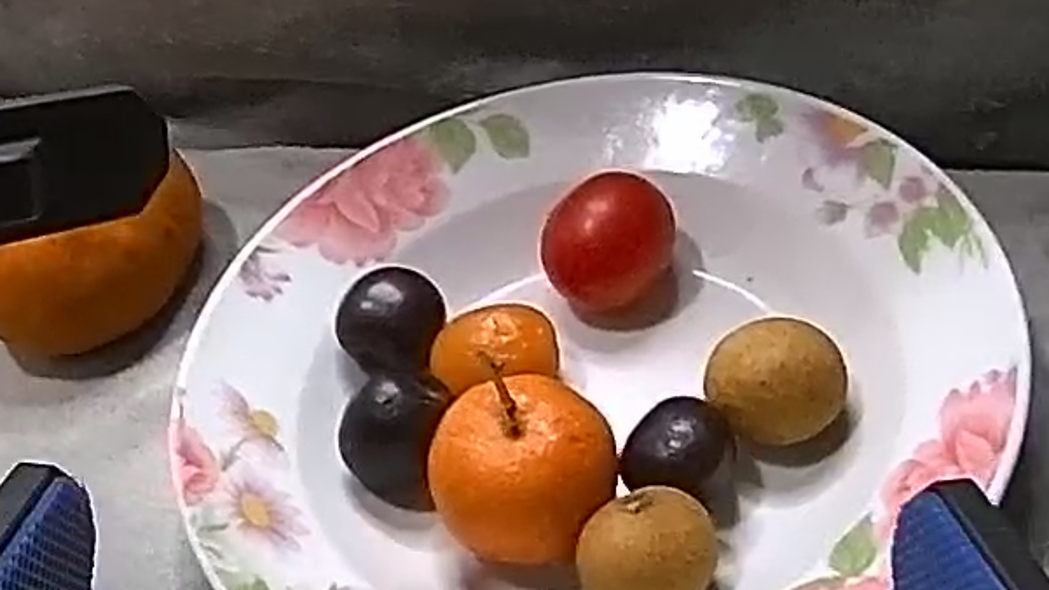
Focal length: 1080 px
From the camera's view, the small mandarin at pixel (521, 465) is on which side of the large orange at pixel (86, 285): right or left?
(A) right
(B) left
A
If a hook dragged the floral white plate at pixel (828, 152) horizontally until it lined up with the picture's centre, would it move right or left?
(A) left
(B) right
A
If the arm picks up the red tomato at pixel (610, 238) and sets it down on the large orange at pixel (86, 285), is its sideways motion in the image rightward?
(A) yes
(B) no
B
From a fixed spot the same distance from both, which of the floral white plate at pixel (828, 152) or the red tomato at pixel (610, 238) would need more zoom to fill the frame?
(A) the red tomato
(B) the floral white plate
A
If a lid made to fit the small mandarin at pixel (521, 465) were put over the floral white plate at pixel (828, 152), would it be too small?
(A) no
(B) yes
B
